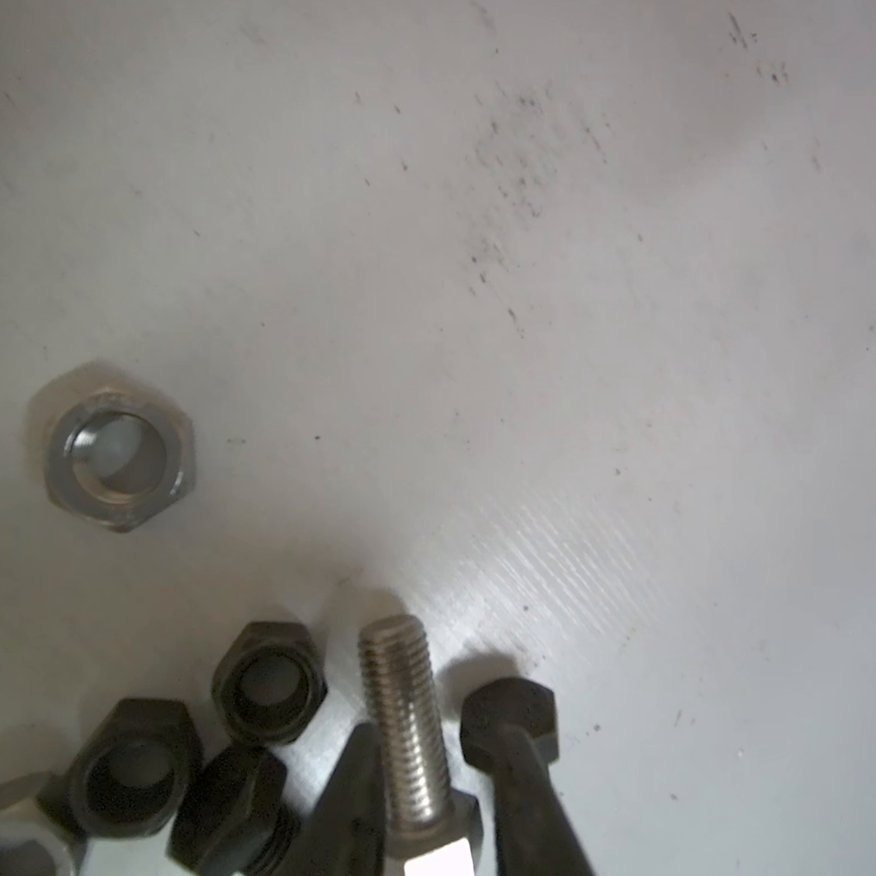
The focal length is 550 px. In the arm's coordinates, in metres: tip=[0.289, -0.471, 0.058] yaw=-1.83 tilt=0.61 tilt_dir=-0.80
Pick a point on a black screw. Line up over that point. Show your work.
Black screw: pixel (225, 822)
Going straight down, the gripper lands at: (408, 710)
Offset right in the image ≈ -0.035 m
Offset up in the image ≈ -0.013 m
Image right, in the arm's axes = (cos(yaw), sin(yaw)) = (cos(-1.83), sin(-1.83)) = (-0.256, -0.967)
Image up, in the arm's axes = (-sin(yaw), cos(yaw)) = (0.967, -0.256)
Move = offset right * image right + offset up * image up = -0.035 * (-0.256, -0.967) + (-0.013) * (0.967, -0.256) = (-0.004, 0.037) m
Goal = tip + move = (0.289, -0.471) + (-0.004, 0.037) = (0.285, -0.434) m
Distance to move = sqrt((-0.004)^2 + 0.037^2) = 0.037 m
Lined up already (within 0.02 m)? 0.037 >= 0.02, so no
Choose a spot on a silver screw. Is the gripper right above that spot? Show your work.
Silver screw: pixel (409, 750)
Going straight down, the gripper lands at: (408, 710)
Offset right in the image ≈ 0.000 m
Offset up in the image ≈ -0.007 m
Image right, in the arm's axes = (cos(yaw), sin(yaw)) = (cos(-1.83), sin(-1.83)) = (-0.256, -0.967)
Image up, in the arm's axes = (-sin(yaw), cos(yaw)) = (0.967, -0.256)
Move = offset right * image right + offset up * image up = 0.000 * (-0.256, -0.967) + (-0.007) * (0.967, -0.256) = (-0.007, 0.002) m
Goal = tip + move = (0.289, -0.471) + (-0.007, 0.002) = (0.282, -0.469) m
Distance to move = sqrt((-0.007)^2 + 0.002^2) = 0.007 m
Lined up (within 0.02 m)? 0.007 < 0.02, so yes
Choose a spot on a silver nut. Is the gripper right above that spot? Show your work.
Silver nut: pixel (117, 449)
Going straight down, the gripper lands at: (408, 710)
Offset right in the image ≈ -0.055 m
Offset up in the image ≈ 0.051 m
Image right, in the arm's axes = (cos(yaw), sin(yaw)) = (cos(-1.83), sin(-1.83)) = (-0.256, -0.967)
Image up, in the arm's axes = (-sin(yaw), cos(yaw)) = (0.967, -0.256)
Move = offset right * image right + offset up * image up = -0.055 * (-0.256, -0.967) + 0.051 * (0.967, -0.256) = (0.063, 0.040) m
Goal = tip + move = (0.289, -0.471) + (0.063, 0.040) = (0.352, -0.431) m
Distance to move = sqrt(0.063^2 + 0.040^2) = 0.075 m
Lined up (within 0.02 m)? 0.075 >= 0.02, so no
